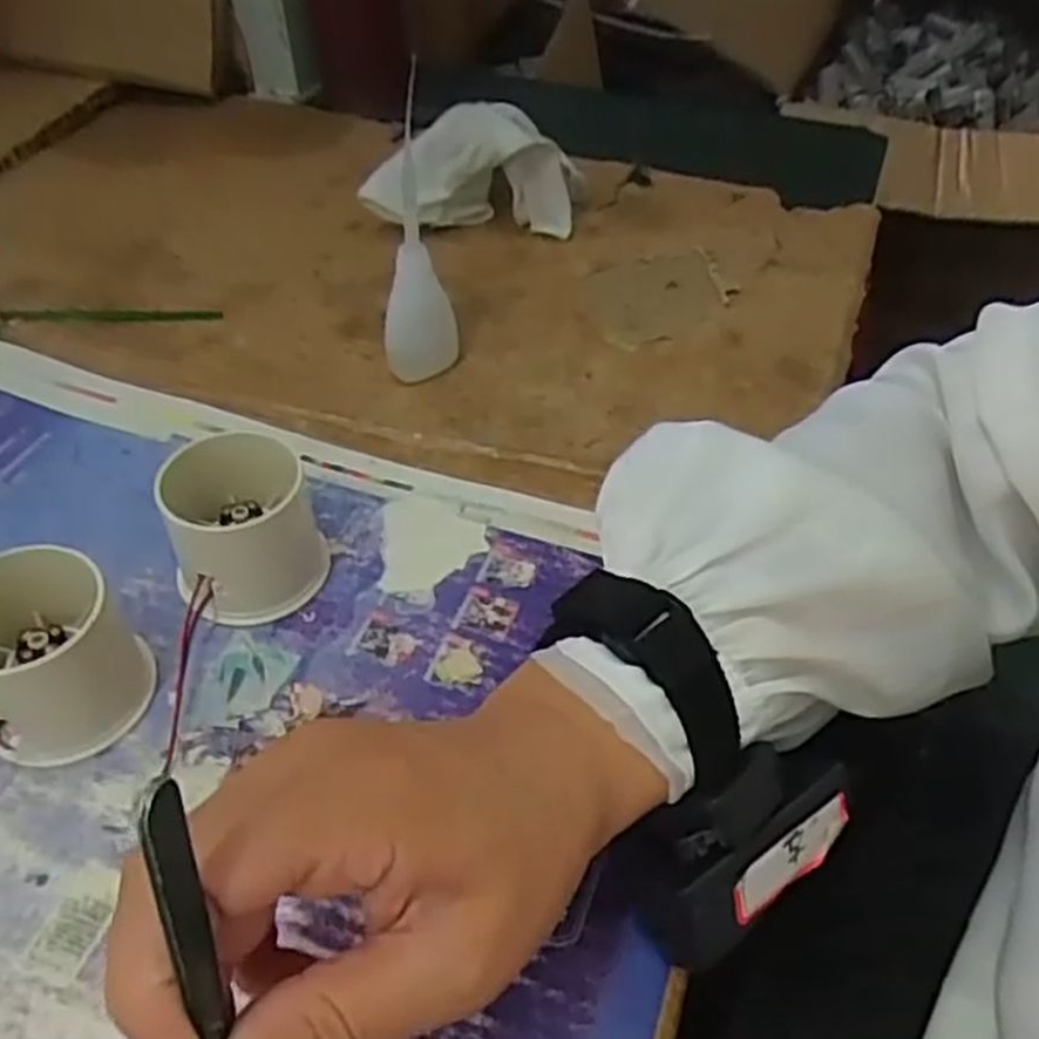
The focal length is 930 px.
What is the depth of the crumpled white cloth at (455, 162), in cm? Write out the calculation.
Opposite edges: (357, 192), (571, 211)
Actual size ≈ 12.2 cm
Size in the image = √((571 - 357)² + (211 - 192)²) = 215 px
Depth = focal length · actual size / size in the image = 930 · 12.2 / 215 = 52.8 cm
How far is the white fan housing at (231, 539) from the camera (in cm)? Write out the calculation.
Opposite edges: (214, 433), (271, 621)
Actual size ≈ 7.3 cm
Size in the image = √((271 - 214)² + (621 - 433)²) = 196 px
Depth = focal length · actual size / size in the image = 930 · 7.3 / 196 = 34.6 cm
